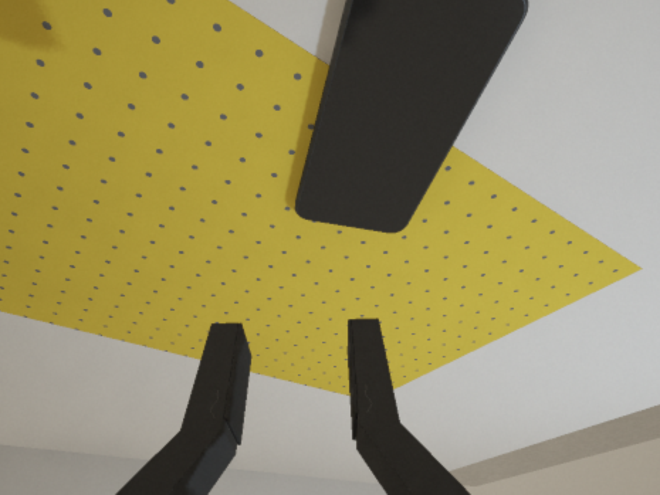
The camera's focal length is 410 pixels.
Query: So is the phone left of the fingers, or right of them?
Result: Easy: right.
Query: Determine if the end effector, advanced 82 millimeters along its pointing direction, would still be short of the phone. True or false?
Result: True.
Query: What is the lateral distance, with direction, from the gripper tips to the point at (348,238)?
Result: Roughly 24 millimeters to the right.
